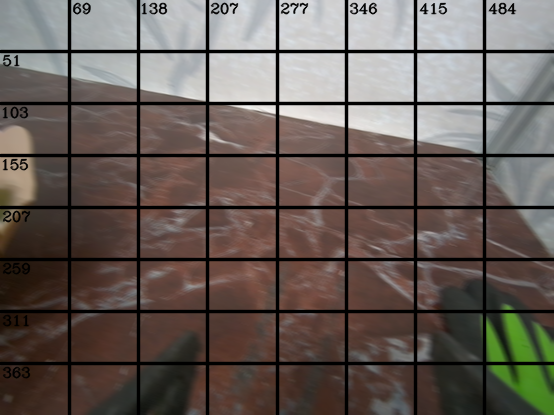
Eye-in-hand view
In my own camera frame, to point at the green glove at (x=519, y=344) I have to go down.
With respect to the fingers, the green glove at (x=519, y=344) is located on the right.
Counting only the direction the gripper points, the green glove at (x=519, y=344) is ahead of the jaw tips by 0.04 metres.
